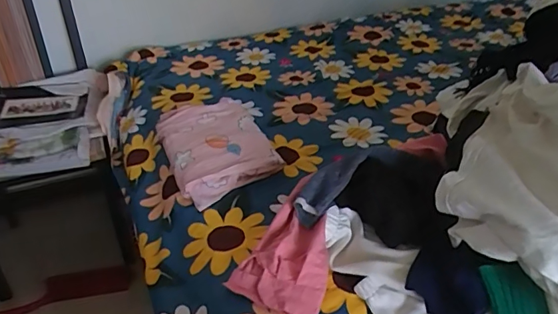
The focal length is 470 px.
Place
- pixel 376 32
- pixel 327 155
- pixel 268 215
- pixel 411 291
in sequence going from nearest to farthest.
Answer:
pixel 411 291 → pixel 268 215 → pixel 327 155 → pixel 376 32

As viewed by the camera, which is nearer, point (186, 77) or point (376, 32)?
point (186, 77)

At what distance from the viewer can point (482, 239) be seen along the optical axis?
1.976 feet

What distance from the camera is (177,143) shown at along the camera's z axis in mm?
1014

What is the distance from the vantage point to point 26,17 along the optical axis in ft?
5.05

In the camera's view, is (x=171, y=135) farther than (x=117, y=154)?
No

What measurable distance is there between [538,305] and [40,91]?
1.38m

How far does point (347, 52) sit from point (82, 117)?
2.691ft

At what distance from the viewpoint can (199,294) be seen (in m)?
0.71

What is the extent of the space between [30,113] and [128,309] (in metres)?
0.65

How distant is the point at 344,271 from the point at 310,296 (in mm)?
78

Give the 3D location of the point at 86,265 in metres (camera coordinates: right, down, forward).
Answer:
(-0.577, 0.326, 1.404)

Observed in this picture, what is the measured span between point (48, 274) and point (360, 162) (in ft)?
3.59

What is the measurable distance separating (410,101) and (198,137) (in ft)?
1.82

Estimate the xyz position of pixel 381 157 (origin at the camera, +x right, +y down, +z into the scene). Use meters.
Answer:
(0.169, 0.001, 0.768)

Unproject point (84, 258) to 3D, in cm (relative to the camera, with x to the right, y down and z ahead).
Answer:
(-59.3, 30.8, 142.4)

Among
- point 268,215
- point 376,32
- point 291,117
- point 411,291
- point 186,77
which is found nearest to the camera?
point 411,291

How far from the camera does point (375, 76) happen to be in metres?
1.33

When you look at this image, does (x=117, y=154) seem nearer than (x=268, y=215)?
No

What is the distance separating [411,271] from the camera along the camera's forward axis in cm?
66.2

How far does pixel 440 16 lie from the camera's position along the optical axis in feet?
5.78

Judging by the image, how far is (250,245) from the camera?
0.76 metres

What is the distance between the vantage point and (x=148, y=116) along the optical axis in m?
1.20
